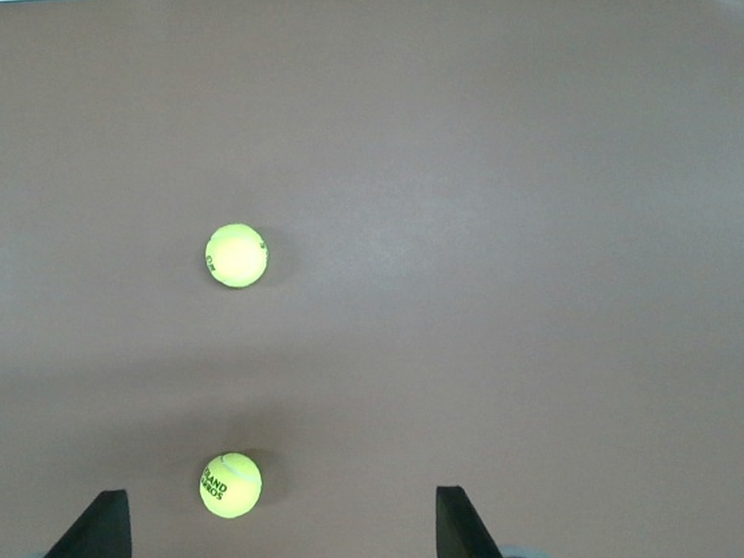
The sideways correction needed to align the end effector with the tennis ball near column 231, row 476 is 0.077 m left.
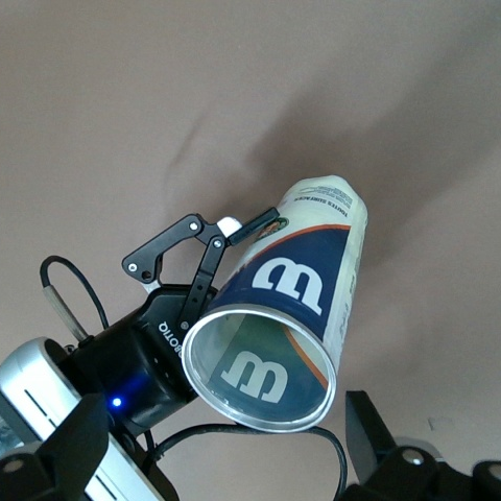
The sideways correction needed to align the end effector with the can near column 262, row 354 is 0.017 m right.
